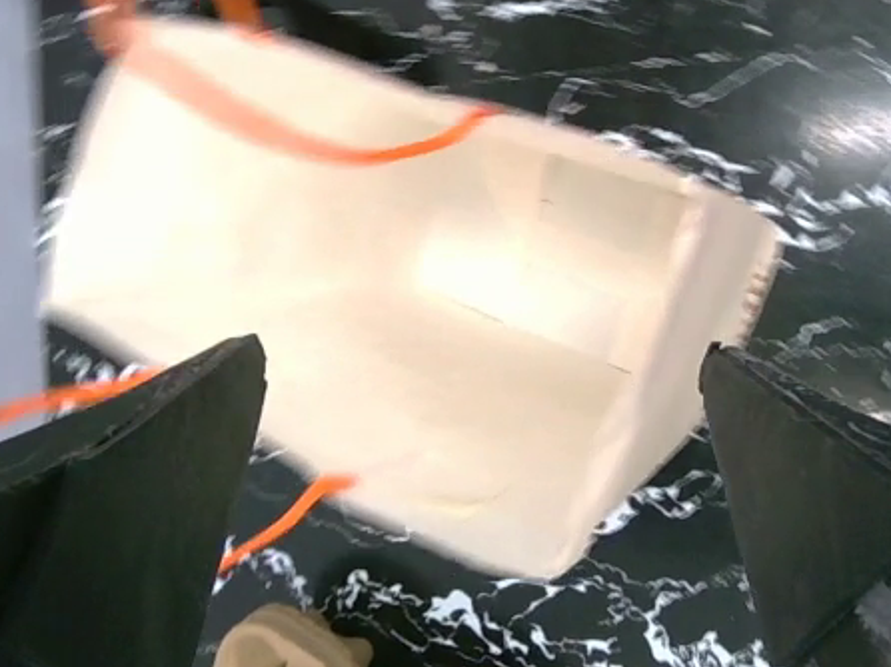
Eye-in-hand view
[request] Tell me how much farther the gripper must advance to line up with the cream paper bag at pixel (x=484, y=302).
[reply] 22.6 centimetres.
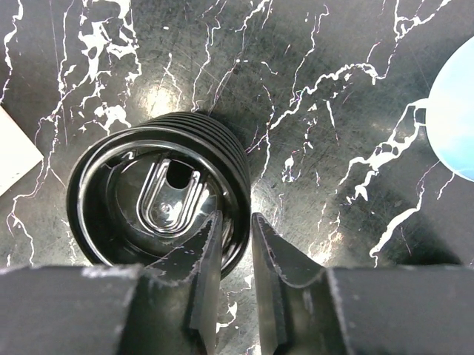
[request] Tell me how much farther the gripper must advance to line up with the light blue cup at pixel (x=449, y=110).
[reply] 6.7 centimetres.
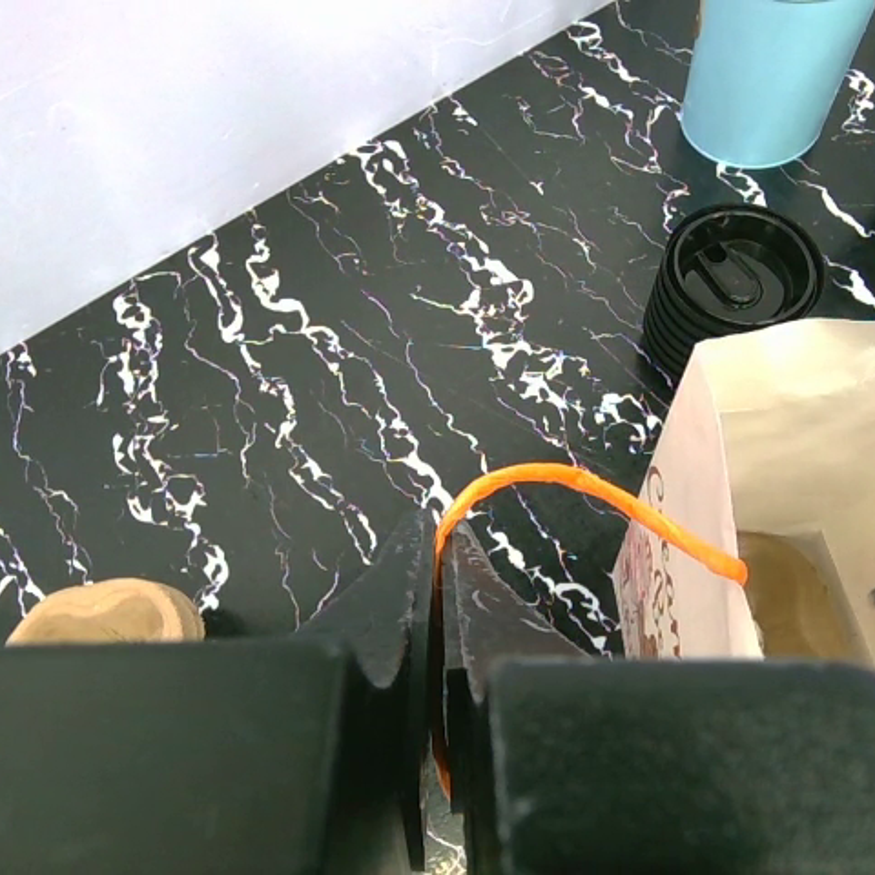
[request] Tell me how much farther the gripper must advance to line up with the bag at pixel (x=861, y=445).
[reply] 8.8 centimetres.
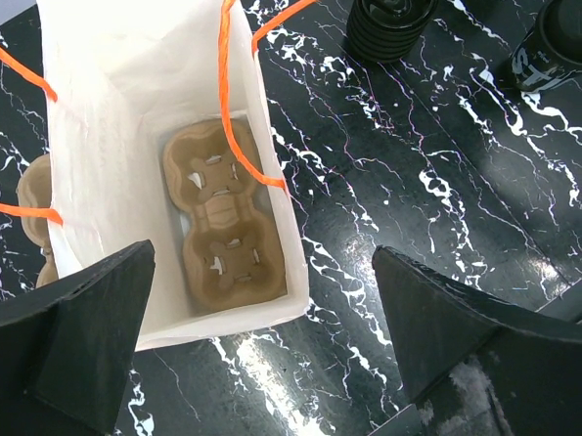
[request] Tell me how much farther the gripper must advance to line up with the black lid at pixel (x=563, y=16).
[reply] 30.5 centimetres.
